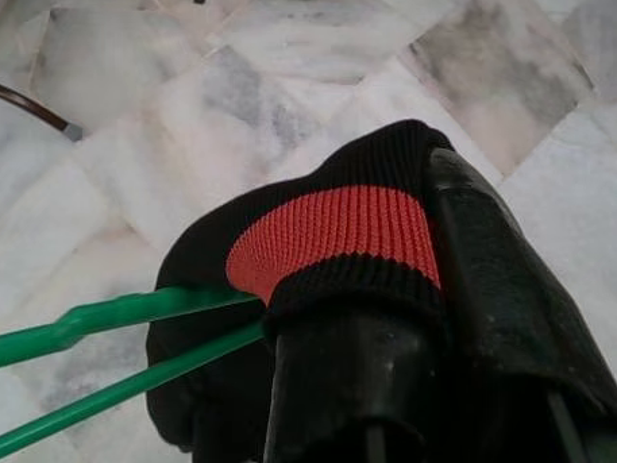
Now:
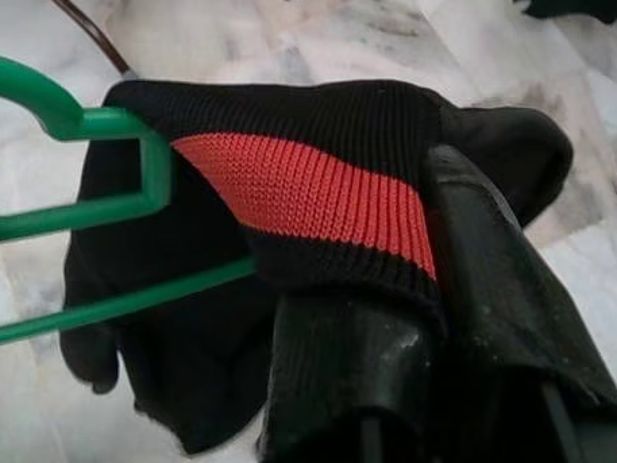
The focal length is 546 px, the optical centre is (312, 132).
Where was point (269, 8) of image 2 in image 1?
[187, 18]
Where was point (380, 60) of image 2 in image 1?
[313, 28]
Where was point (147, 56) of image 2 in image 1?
[83, 104]
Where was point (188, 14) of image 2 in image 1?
[109, 50]
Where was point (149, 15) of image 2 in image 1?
[70, 65]
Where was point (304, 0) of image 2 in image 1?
out of view
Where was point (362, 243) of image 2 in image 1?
on the gripper
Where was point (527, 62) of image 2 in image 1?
out of view
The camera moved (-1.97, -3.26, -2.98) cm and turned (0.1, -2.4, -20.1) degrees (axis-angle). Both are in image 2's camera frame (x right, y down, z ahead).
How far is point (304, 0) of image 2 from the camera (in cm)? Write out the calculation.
In image 1: out of view, so can't triangulate
Estimated depth ≈ 109.3 cm
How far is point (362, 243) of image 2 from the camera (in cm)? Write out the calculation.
In image 1: it moves with the camera, so can't triangulate
Estimated depth ≈ 5.9 cm
